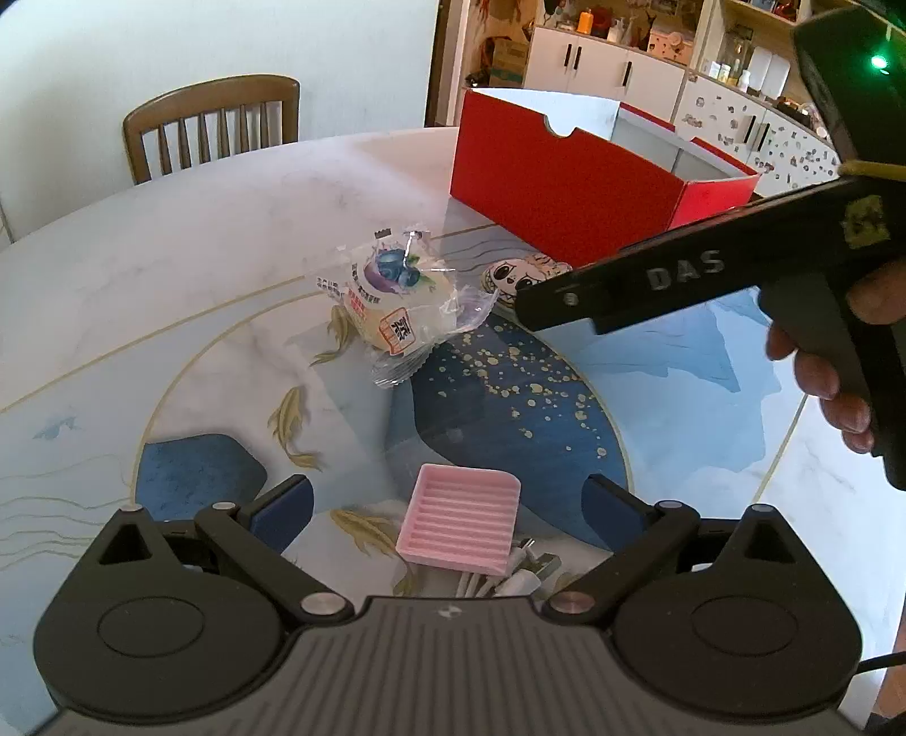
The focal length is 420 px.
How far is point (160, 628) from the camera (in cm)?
4.4
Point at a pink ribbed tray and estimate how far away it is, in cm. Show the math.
Pixel: (460, 525)
Opposite edges: (406, 511), (514, 526)
Apparent span = sqrt((514 - 406)**2 + (526 - 511)**2) = 109 px
Physical span ~ 4.4 cm
Depth = focal length * physical span / apparent span = 420 * 4.4 / 109 = 17.0 cm
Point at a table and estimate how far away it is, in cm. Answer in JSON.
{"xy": [170, 255], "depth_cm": 28.2}
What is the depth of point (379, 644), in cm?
5.1
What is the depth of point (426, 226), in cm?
33.9
